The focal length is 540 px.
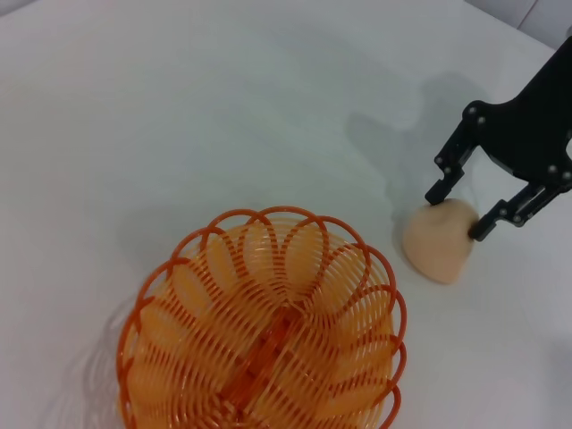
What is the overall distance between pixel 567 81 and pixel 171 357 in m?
0.26

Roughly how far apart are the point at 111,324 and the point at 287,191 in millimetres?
168

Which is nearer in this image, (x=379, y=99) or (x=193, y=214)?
(x=193, y=214)

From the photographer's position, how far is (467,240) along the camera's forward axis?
0.39 m

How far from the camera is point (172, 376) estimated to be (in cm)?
27.8

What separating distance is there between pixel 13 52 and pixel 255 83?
0.633 feet

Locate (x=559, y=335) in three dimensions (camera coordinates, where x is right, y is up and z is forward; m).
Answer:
(0.207, -0.088, 0.406)

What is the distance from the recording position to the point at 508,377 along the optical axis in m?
0.37

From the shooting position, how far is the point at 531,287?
431 millimetres

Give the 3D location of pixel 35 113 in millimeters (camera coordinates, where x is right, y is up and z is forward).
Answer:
(-170, 72, 383)

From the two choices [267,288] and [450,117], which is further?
[450,117]

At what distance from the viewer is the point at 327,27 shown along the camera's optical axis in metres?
0.60

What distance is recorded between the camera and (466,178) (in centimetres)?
49.7

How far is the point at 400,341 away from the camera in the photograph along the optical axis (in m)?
0.30

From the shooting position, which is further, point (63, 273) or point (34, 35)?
point (34, 35)

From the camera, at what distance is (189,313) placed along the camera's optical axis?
29.6 cm

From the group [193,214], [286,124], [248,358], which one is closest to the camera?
[248,358]

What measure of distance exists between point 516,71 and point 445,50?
98 millimetres

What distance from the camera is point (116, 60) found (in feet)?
1.47

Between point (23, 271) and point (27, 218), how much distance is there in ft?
0.12

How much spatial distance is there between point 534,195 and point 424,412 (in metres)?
0.15

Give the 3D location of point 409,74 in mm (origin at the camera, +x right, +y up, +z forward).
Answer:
(139, 153, 587)

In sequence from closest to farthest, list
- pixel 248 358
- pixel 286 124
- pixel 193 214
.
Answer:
1. pixel 248 358
2. pixel 193 214
3. pixel 286 124
